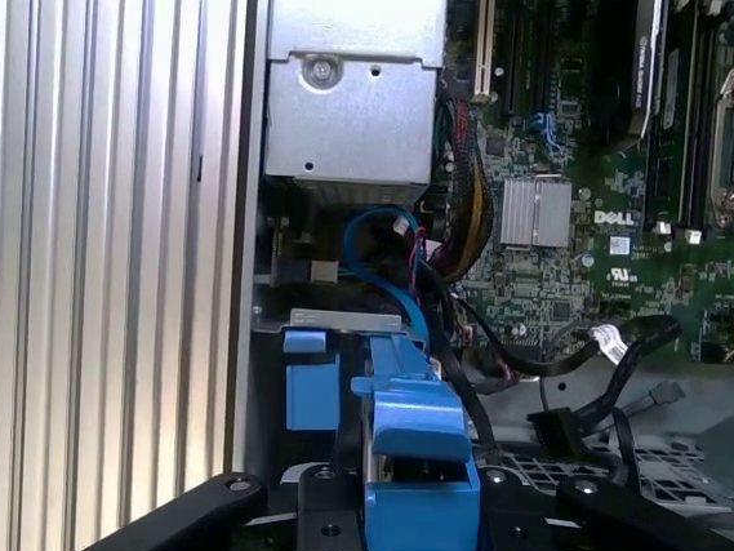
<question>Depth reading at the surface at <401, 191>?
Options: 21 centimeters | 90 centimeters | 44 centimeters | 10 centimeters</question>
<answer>21 centimeters</answer>
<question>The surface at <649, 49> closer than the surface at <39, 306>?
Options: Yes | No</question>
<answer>Yes</answer>
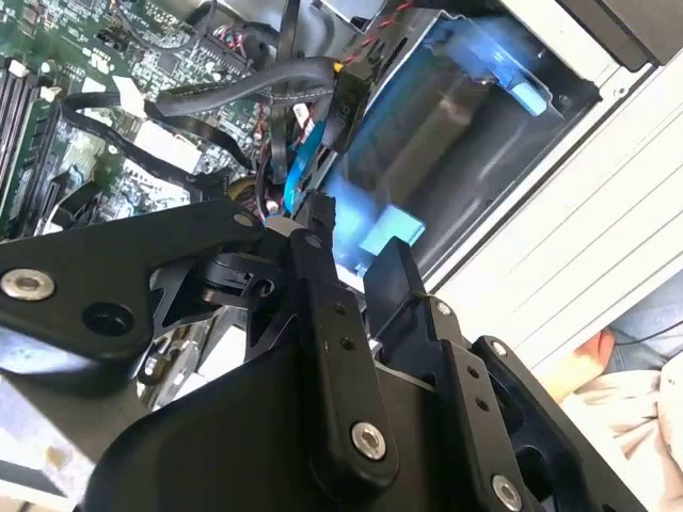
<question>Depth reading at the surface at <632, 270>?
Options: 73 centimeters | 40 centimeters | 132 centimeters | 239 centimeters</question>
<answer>40 centimeters</answer>
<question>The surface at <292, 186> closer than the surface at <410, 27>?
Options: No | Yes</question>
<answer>No</answer>
